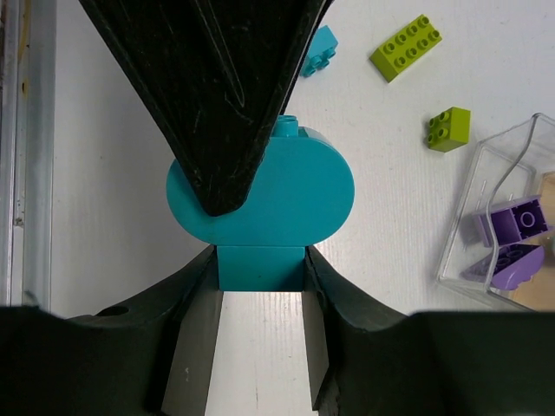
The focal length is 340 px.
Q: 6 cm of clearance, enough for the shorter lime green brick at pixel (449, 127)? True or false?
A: true
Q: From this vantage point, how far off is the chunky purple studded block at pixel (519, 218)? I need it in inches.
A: 11.5 in.
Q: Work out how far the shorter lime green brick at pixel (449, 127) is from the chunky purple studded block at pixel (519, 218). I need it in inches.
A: Close to 3.9 in.
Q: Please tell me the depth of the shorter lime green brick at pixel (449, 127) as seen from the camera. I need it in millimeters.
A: About 304 mm from the camera.
